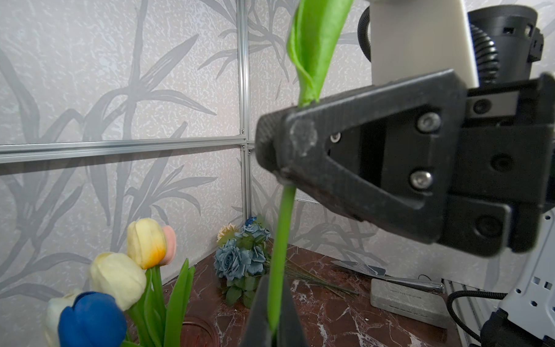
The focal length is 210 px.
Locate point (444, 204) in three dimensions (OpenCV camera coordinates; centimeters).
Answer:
(6.6, 1.1, 8.3)

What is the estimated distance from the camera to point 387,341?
0.448 metres

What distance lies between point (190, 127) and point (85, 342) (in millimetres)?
644

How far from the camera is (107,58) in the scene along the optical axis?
18.91 inches

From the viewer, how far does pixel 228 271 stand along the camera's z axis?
0.559 meters

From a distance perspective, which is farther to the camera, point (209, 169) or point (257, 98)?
point (257, 98)

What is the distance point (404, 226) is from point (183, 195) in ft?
2.357

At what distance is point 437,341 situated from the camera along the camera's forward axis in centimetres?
44.9

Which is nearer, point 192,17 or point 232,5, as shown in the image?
point 192,17

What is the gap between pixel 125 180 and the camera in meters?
0.538

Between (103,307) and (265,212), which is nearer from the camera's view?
(103,307)

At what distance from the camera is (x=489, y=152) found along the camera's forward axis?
0.263 feet

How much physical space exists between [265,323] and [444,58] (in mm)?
133

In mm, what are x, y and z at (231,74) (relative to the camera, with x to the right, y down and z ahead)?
(-185, -373, 825)

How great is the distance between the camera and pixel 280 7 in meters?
0.748

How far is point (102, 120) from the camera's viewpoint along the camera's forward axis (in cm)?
48.3

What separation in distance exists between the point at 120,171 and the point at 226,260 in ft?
1.160

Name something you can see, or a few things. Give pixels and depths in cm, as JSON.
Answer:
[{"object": "tulip stem", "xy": [281, 229], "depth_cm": 7.0}]
